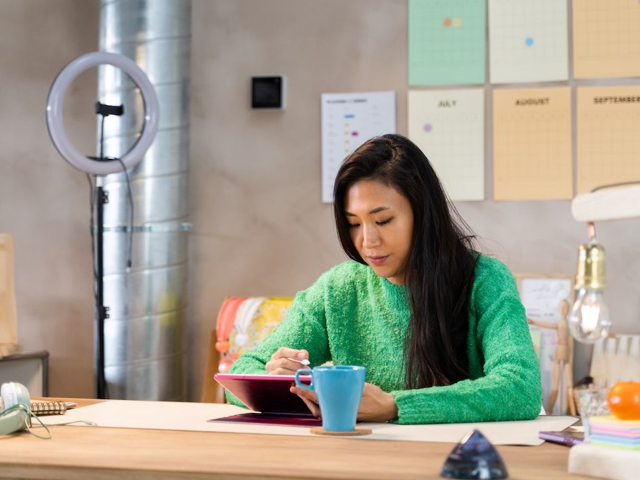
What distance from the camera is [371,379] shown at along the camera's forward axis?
1.92 metres

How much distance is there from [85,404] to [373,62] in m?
1.82

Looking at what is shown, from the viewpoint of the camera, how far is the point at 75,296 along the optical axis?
336cm

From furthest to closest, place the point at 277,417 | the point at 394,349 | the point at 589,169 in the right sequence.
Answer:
the point at 589,169 → the point at 394,349 → the point at 277,417

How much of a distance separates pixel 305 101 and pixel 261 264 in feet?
1.98

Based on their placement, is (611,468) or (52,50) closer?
(611,468)

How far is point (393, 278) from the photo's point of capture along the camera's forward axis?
6.34ft

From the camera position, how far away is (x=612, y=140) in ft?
9.84

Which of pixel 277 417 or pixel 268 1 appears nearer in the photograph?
pixel 277 417

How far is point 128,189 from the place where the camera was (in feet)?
9.75

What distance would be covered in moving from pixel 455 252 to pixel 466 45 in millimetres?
1433

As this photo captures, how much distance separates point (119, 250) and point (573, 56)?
1.65 metres

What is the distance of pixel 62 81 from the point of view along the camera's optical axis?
2803 mm

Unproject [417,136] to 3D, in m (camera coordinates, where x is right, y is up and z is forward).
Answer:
(0.34, 0.36, 3.13)

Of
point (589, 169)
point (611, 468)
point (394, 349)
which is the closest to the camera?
point (611, 468)

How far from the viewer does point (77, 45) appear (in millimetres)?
3384

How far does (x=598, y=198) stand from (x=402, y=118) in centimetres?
213

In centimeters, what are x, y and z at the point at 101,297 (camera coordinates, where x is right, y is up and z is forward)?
(-71, -19, 297)

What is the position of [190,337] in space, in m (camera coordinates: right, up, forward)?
(-0.47, -0.35, 3.31)

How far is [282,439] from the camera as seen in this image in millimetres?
1288

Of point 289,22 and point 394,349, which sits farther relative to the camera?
point 289,22

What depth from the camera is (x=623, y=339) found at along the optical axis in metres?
2.91

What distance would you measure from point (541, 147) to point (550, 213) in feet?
0.75
